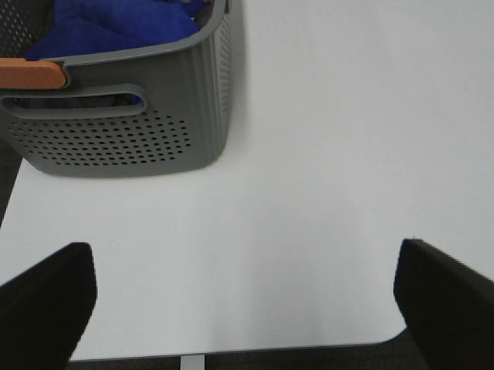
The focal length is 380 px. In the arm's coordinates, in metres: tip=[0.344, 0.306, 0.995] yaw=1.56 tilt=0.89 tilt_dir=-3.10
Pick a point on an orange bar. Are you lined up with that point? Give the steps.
Orange bar: at (32, 75)
Going straight down, the gripper lands at: (255, 346)
Error right in the picture ≈ -0.161 m
Error up in the picture ≈ 0.167 m
Picture right, in the arm's axes = (cos(yaw), sin(yaw)) = (cos(1.56), sin(1.56)) = (0.011, 1.000)
Picture up, in the arm's axes = (-sin(yaw), cos(yaw)) = (-1.000, 0.011)
Move = error right * picture right + error up * picture up = -0.161 * (0.011, 1.000) + 0.167 * (-1.000, 0.011) = (-0.169, -0.159) m
Goal = tip + move = (0.344, 0.306) + (-0.169, -0.159) = (0.175, 0.147) m
Distance to move = sqrt((-0.169)^2 + (-0.159)^2) = 0.232 m
Lined up (within 0.02 m)? 0.232 >= 0.02, so no
